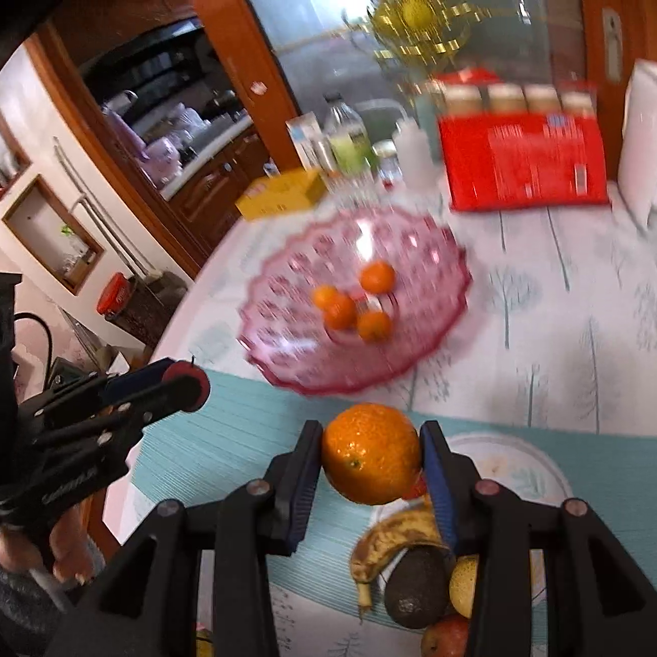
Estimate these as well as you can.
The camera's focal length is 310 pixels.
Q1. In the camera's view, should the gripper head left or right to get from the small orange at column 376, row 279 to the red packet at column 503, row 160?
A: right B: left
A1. A

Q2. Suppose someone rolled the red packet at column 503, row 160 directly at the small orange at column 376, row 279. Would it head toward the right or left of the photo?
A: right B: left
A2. B

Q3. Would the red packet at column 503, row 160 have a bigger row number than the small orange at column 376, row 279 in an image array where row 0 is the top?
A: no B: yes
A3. A

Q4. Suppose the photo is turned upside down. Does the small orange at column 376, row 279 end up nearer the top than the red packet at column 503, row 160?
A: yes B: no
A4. A

